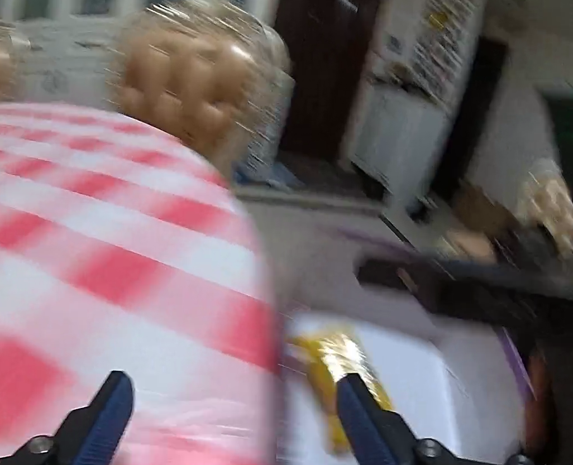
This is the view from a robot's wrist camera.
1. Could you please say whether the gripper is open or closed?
It looks open.
2. Is the red-and-white checked cloth near (x=16, y=264) nearer the camera than the box near (x=452, y=381) is?
yes
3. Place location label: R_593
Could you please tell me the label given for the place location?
The label given for the place location is R_593.
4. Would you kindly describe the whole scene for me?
This is a blurry indoor view with a large red-and-white checked surface on the left and a pale, tufted chair back behind it. A yellow item rests on a white surface towards the lower middle, and a dark, out-of-focus object reaches in from the right. A dark doorway and pale walls can be seen in the background.
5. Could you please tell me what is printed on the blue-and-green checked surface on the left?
The checked surface on the left is actually red and white, and I can't see anything printed on it besides the checks.
